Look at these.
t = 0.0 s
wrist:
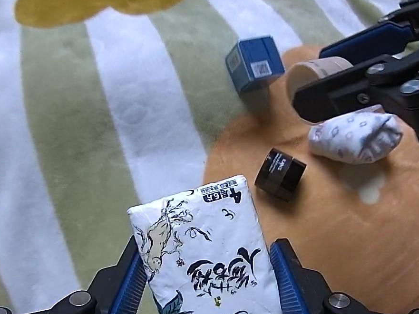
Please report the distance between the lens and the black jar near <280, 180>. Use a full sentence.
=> The z-distance from the camera to the black jar near <280, 180> is 221 millimetres.
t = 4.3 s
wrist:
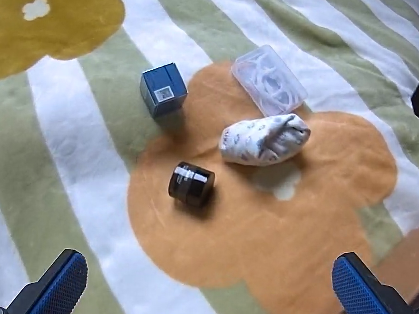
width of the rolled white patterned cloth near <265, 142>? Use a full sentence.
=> The width across the rolled white patterned cloth near <265, 142> works out to 42 millimetres.
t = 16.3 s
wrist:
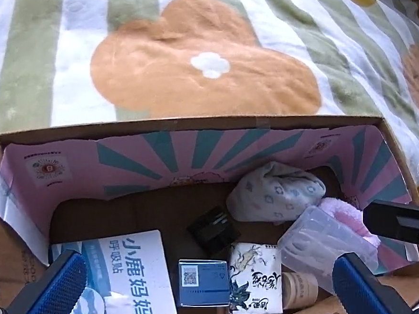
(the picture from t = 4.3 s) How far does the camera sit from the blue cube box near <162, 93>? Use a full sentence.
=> The blue cube box near <162, 93> lies at roughly 266 millimetres from the camera.
